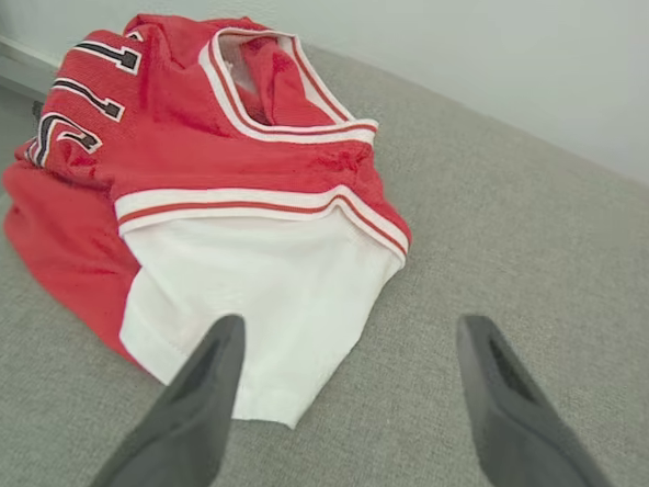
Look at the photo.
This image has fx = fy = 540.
Any garment in view? (yes/no) yes
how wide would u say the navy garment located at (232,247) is This photo doesn't show any navy garment.
